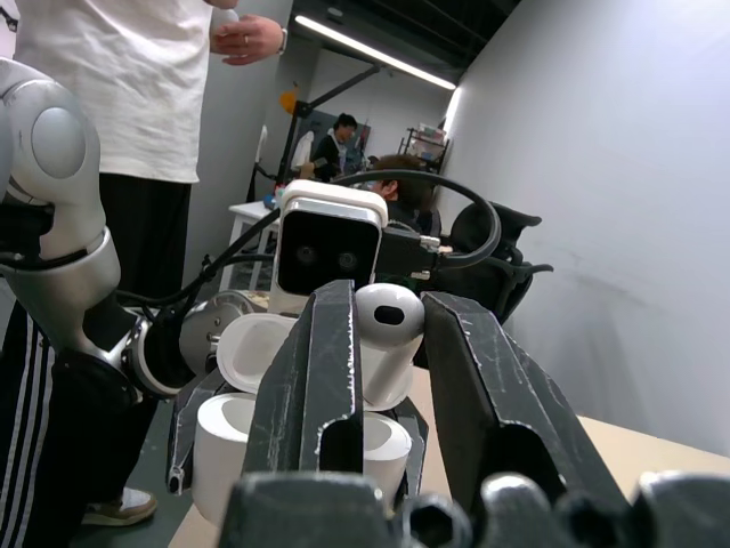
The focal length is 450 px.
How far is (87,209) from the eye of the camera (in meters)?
0.27

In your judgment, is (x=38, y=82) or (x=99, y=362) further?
(x=99, y=362)

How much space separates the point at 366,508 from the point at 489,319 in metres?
0.04

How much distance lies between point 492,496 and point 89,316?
12.68 inches

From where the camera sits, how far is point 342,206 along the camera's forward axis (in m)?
0.18

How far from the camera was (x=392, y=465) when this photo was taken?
114 millimetres

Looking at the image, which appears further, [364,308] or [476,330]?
[364,308]

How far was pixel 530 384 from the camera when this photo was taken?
0.06 metres

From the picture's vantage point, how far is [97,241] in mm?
290

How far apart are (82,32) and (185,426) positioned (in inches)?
32.66

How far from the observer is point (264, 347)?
0.538ft

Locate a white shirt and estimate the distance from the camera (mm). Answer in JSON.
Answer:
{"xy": [127, 80], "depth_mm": 769}

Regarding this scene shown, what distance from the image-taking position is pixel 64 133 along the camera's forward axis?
0.24 meters

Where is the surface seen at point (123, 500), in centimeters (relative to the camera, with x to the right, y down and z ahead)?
(-58.2, 56.3, 110.0)

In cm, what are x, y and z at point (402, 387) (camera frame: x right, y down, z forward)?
(1.3, 3.6, 14.1)

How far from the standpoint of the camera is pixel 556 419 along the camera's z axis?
6.1 centimetres

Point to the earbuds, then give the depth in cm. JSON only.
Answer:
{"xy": [388, 329], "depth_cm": 9.8}

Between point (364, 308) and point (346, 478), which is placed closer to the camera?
point (346, 478)
